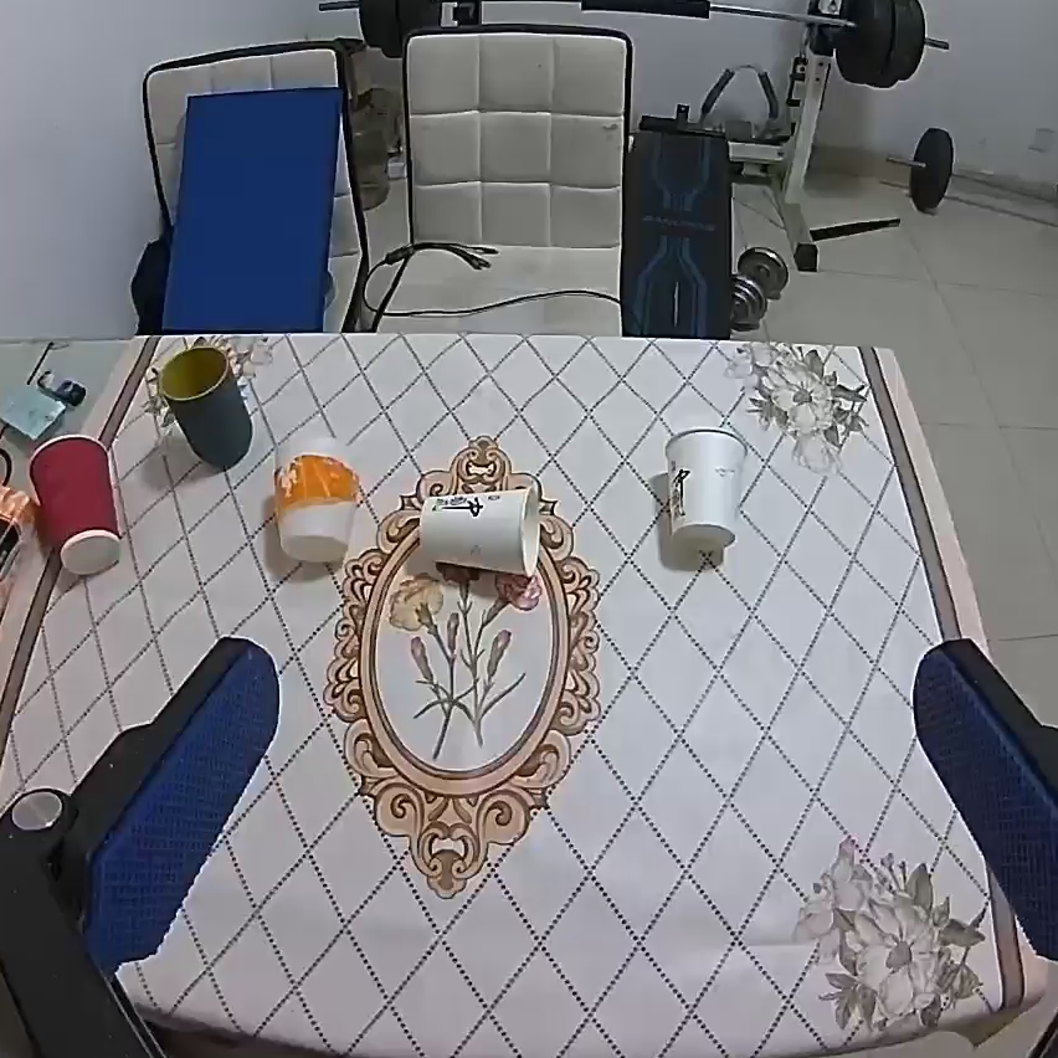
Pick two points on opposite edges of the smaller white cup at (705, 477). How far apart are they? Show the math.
True size ≈ 10.5 cm
Edges: (705, 429), (705, 551)
Apparent size = 551 - 429 = 122 px
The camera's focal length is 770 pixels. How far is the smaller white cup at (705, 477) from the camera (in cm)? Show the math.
Distance from the camera = focal length × true size / apparent size = 770 × 10.5 / 122 = 66.3 cm
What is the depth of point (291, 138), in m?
1.196
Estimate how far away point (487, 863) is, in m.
0.467
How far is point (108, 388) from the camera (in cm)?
74.5
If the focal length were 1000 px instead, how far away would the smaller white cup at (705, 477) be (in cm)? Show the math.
Distance from the camera = focal length × true size / apparent size = 1000 × 10.5 / 122 = 86.1 cm
